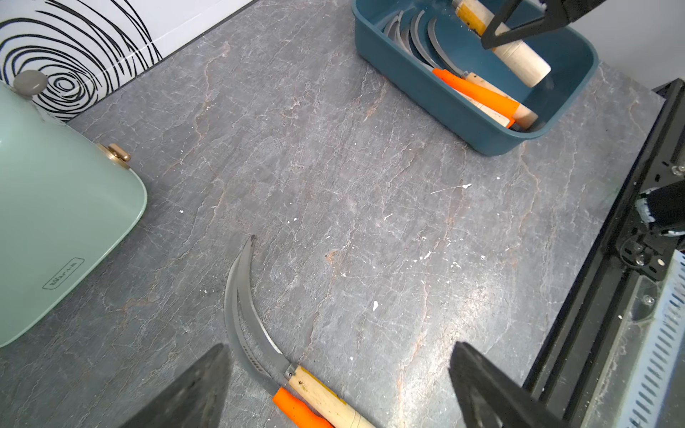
Camera-wise, the spot at pixel column 216, row 265 or the spot at pixel column 145, row 92, which is closer? Tell me briefly.
The spot at pixel column 216, row 265 is closer to the camera.
Camera-wise, the spot at pixel column 469, row 275 or the spot at pixel column 358, row 390, which is closer? Tell me briefly.
The spot at pixel column 358, row 390 is closer to the camera.
Camera-wise, the spot at pixel column 240, row 296 or the spot at pixel column 389, row 159, which is closer? Tell me briefly.
The spot at pixel column 240, row 296 is closer to the camera.
What's the spatial distance between the spot at pixel column 216, row 265 and the spot at pixel column 469, row 275? (in centimeters) Tell me briefly.
I get 34.0 cm.
Depth estimate for the spot at pixel column 372, row 367, please. (in centimeters) Tell me briefly.
I'd say 28.7 cm.
Measure the straight-line distance from the spot at pixel column 372, row 367 to the spot at pixel column 358, row 390. (in centimeters) Tell me briefly.
approx 2.7 cm
Not the pixel distance, the real one: how far is the spot at pixel column 389, row 159 from the spot at pixel column 240, row 296? (in centimeters) Tell me briefly.
I get 27.8 cm.
